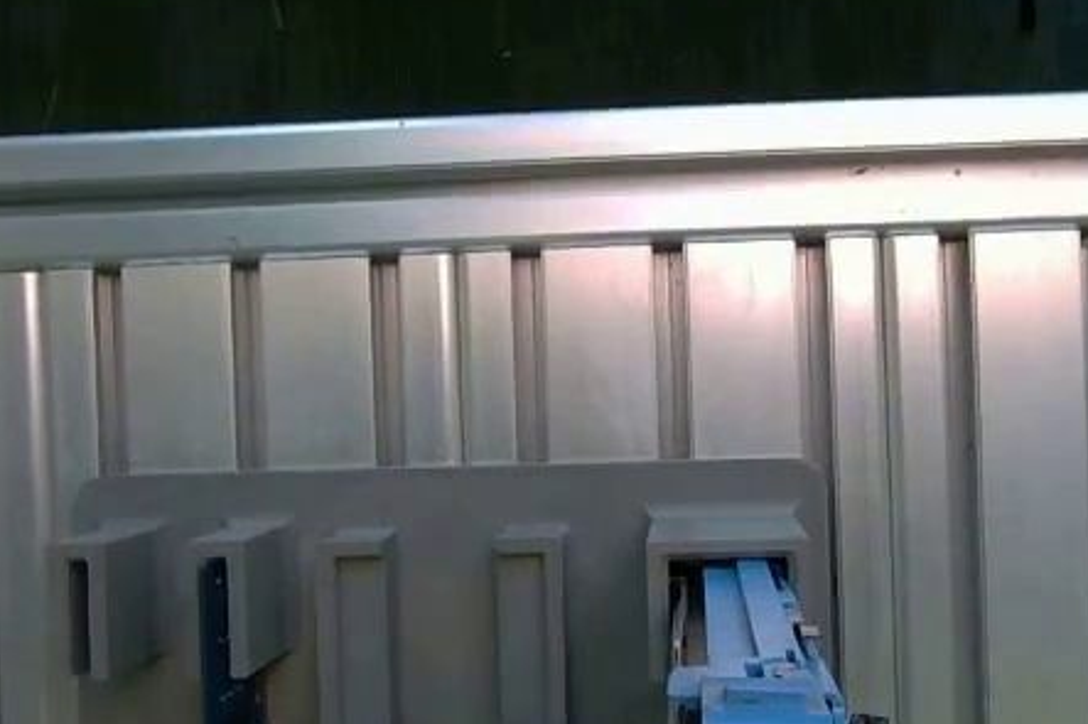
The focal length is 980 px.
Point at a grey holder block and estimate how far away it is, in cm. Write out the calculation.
Pixel: (531, 619)
Endpoints: (497, 641), (566, 641)
Size in pixels = 566 - 497 = 69 px
Physical size ≈ 1.8 cm
Distance from the camera = focal length * physical size / size in pixels = 980 * 1.8 / 69 = 25.6 cm
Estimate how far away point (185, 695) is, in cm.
26.4
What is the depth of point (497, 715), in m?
0.262
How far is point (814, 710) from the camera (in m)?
0.127
